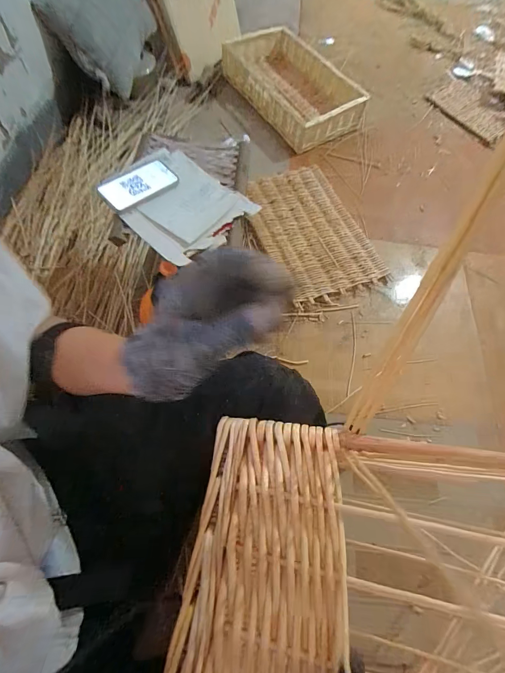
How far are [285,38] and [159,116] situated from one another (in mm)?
584

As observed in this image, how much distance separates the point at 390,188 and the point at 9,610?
1.33 metres

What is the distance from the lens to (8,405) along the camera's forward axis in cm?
28.9

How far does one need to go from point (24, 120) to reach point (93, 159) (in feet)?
0.56

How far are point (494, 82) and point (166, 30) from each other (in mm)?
1277

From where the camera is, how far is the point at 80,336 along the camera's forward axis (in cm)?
29.0

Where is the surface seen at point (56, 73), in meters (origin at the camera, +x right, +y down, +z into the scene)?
(-0.539, -0.724, 0.916)

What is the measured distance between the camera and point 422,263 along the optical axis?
1.04 m

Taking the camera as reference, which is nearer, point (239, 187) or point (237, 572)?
point (237, 572)

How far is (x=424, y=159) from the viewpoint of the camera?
1162mm

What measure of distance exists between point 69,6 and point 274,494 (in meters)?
1.21

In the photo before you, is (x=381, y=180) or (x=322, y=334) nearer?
(x=322, y=334)

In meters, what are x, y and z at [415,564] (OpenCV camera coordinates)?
(0.346, 0.486, 0.708)

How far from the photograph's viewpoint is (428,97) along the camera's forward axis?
4.309 ft

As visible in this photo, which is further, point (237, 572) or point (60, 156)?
point (60, 156)

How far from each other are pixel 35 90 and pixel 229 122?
58.1 cm

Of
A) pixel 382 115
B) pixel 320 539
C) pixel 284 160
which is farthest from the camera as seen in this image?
pixel 382 115

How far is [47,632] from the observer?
29.3 cm

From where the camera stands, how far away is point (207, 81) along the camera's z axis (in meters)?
1.18

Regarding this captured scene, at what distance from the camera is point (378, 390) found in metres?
0.88

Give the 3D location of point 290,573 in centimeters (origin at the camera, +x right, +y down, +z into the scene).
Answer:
(3.4, 21.5, 30.2)

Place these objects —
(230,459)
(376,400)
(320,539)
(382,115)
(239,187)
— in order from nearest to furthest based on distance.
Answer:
(320,539), (230,459), (239,187), (376,400), (382,115)

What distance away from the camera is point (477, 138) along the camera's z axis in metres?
1.26
